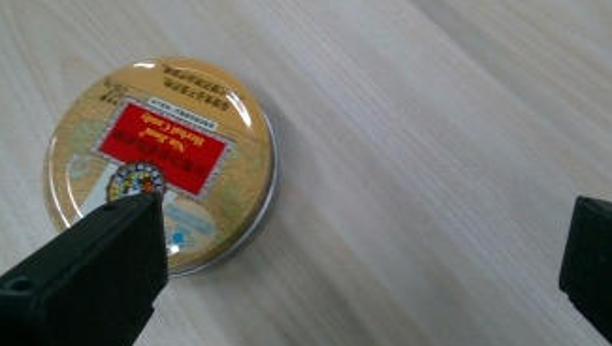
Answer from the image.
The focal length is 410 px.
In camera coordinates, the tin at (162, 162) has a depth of 12.4cm.
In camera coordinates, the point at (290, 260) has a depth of 13.5cm.
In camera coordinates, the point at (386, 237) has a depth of 13.6cm.
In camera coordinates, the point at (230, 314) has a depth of 13.1cm.
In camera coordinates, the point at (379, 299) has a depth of 13.0cm.
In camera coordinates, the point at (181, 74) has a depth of 13.3cm.
